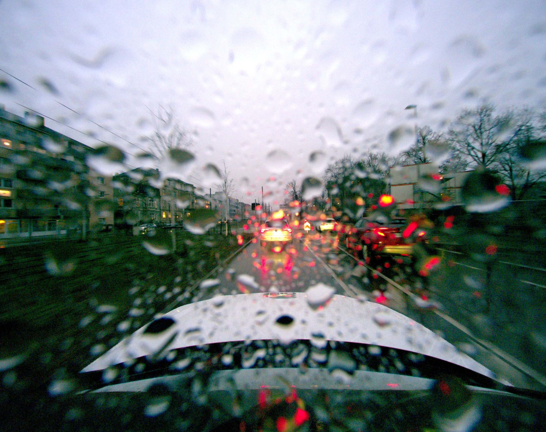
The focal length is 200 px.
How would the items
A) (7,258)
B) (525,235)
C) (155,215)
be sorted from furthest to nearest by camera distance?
(155,215) → (525,235) → (7,258)

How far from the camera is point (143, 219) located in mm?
56157

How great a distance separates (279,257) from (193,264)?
450 centimetres

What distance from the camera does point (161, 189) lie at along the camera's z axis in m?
65.5

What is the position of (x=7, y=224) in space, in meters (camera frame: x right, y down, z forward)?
(-37.18, 1.36, 28.17)

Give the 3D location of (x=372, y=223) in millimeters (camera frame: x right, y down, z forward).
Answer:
(3054, 266, 6529)

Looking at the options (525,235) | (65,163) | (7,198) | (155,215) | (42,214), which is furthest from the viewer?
(155,215)

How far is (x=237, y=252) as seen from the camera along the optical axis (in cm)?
839

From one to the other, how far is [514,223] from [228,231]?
67.4 feet

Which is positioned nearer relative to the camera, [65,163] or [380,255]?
[380,255]

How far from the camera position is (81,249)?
43.0 ft

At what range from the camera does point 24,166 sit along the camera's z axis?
99.4 ft

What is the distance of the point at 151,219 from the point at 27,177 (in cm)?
2507

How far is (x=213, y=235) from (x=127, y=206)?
133ft

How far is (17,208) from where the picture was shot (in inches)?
1148

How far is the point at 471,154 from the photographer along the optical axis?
1262 inches

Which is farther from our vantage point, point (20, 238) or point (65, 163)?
point (65, 163)

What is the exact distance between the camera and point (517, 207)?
13867 mm

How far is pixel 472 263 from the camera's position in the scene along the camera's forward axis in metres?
6.26

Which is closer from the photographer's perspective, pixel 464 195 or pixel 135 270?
pixel 135 270

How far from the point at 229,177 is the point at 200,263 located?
38.1 ft

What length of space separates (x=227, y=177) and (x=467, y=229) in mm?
20517

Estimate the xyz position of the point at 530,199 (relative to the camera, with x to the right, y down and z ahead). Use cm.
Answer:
(1632, -98, 1313)
